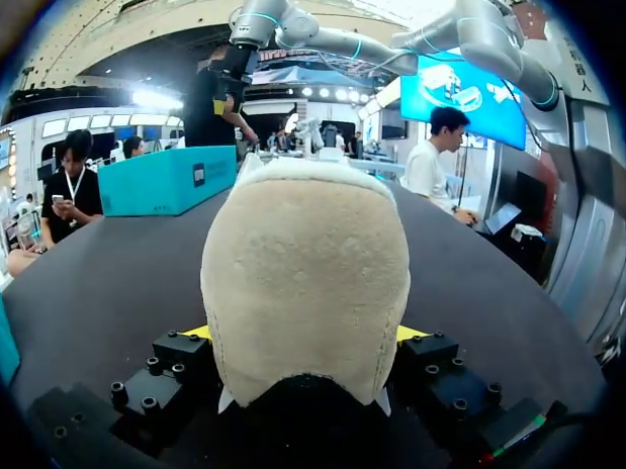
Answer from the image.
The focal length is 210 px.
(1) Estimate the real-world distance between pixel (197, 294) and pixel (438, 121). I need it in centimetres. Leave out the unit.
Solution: 134.8
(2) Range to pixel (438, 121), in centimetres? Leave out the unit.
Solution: 95.7
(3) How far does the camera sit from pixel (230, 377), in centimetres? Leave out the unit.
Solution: 6.1
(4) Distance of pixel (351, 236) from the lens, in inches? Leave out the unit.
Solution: 2.5
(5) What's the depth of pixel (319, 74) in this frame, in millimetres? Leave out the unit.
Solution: 4802
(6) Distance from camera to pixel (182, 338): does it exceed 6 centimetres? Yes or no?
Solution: yes
